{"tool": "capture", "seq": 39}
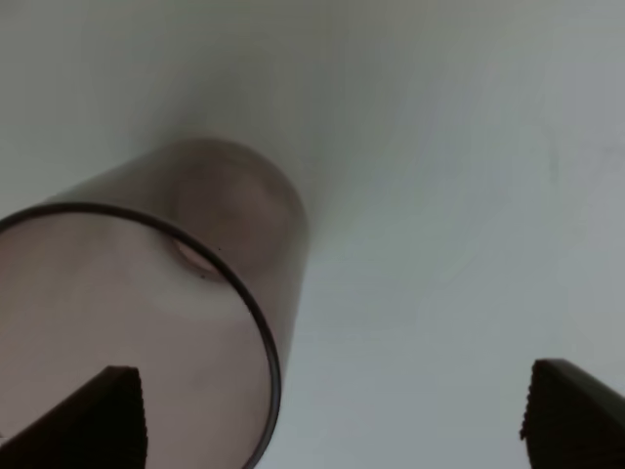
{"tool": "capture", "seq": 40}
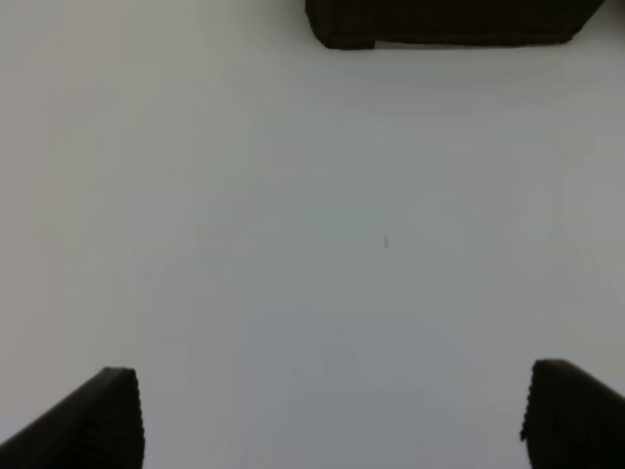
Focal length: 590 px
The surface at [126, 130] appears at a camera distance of 0.468 m.
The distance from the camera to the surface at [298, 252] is 0.419 m.
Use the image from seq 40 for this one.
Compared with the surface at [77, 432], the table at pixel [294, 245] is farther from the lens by 0.329 m.
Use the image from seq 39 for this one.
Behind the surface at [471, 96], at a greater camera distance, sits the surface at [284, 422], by 0.032 m.
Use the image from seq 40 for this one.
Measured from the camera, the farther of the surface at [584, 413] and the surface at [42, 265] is the surface at [42, 265].
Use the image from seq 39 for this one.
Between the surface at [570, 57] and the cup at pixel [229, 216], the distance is 0.098 m.
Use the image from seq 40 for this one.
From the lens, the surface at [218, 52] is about 0.521 m away.
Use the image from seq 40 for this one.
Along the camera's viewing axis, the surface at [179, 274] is 0.405 m out.
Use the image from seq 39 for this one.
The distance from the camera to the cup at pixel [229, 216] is 0.169 m.
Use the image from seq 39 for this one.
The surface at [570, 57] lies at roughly 0.148 m from the camera.
